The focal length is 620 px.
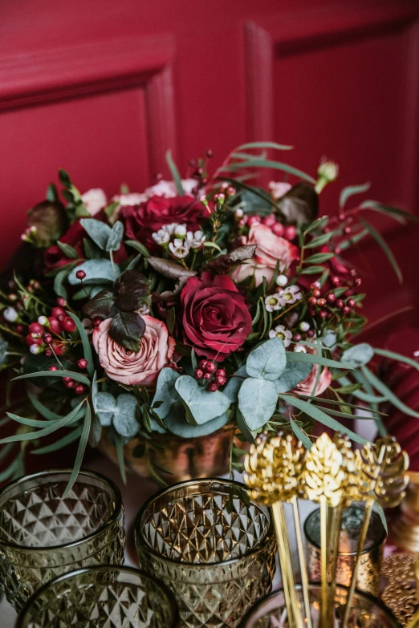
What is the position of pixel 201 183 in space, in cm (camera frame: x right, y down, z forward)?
(-1, -14, 65)

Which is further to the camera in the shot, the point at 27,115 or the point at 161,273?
the point at 27,115

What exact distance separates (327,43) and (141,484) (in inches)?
32.6

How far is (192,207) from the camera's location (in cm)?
58

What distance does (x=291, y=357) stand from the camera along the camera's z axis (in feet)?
1.71

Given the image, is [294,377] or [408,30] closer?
[294,377]

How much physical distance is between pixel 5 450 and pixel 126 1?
0.55 metres

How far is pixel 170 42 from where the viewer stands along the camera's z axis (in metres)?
0.82

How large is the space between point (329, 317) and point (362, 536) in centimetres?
28

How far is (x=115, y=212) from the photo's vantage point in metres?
0.61

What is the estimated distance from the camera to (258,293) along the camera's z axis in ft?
1.83

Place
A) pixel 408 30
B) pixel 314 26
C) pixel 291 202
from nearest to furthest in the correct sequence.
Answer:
pixel 291 202
pixel 314 26
pixel 408 30

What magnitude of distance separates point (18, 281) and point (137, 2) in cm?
41

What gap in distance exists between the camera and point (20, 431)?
0.61m

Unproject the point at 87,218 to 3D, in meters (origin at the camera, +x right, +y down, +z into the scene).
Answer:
(-0.11, -0.09, 0.56)

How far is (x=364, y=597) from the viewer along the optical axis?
1.17 feet

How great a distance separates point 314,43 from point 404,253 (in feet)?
1.76

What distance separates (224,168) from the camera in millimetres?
687

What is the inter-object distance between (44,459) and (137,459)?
0.81 feet

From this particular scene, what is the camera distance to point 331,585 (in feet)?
1.09

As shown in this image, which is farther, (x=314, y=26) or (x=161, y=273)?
(x=314, y=26)

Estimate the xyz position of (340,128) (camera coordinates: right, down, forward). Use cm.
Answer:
(25, -35, 118)

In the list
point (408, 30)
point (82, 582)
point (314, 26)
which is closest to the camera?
point (82, 582)
